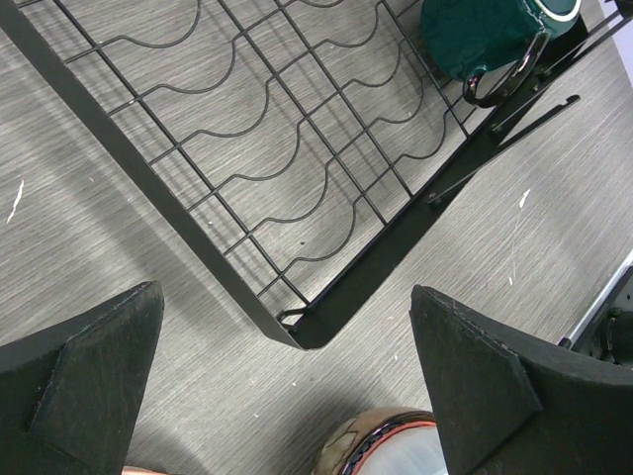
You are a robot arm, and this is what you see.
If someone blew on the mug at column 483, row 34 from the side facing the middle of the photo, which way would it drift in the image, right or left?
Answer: Right.
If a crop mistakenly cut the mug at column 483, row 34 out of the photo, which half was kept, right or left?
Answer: Left.
